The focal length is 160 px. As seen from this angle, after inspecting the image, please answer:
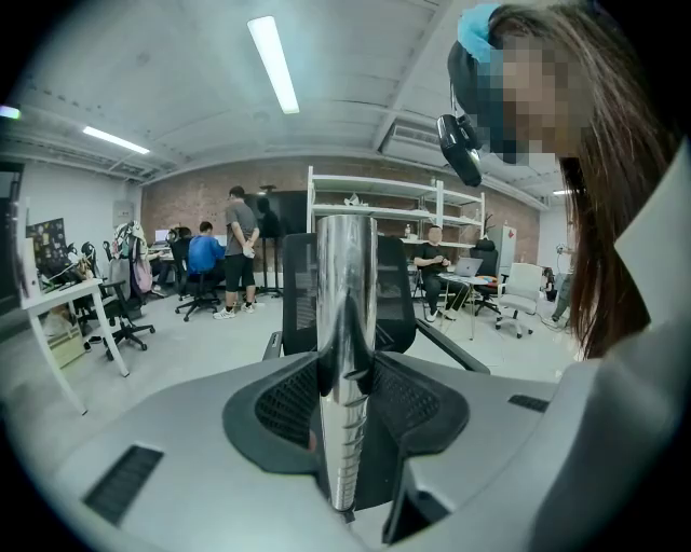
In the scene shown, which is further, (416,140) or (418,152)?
(418,152)

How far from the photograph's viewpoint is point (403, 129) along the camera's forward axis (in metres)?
2.004

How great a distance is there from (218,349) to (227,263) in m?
1.037

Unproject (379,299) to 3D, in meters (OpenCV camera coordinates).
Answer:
(0.137, 0.100, 0.616)

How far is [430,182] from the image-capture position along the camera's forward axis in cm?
297.3

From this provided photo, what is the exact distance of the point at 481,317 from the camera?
2075 mm

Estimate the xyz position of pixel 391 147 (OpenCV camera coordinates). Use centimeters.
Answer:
(83.9, -223.3, 241.3)

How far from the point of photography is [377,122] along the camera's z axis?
82.83 inches

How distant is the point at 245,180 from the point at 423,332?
3678 mm

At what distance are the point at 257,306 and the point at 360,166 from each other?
10.218 ft

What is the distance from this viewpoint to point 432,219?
100.99 inches

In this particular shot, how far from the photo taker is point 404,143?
2.254 metres

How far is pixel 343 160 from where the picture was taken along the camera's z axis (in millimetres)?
2792

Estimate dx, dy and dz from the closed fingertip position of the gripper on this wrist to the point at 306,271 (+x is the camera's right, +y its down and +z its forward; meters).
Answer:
(-0.142, -0.061, 0.463)

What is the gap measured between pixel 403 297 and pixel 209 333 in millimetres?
2071

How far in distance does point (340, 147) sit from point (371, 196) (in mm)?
1141

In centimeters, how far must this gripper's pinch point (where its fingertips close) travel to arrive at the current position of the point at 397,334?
56.3

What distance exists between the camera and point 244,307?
215.1cm

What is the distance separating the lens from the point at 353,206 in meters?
2.361

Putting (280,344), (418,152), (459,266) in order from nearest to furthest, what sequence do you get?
(280,344) → (459,266) → (418,152)

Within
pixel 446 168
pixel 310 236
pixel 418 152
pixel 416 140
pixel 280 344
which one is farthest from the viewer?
pixel 446 168

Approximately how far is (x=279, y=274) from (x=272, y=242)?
60.5 centimetres

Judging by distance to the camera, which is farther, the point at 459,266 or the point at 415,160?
the point at 415,160

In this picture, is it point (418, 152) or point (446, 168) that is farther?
point (446, 168)

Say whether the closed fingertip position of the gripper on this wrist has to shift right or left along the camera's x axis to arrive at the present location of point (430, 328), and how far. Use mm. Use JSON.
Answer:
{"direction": "right", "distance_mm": 316}

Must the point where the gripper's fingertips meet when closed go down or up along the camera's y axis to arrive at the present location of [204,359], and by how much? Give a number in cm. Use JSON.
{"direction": "down", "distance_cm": 74.3}

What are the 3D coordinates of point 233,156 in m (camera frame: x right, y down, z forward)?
(-2.211, -2.346, 2.506)
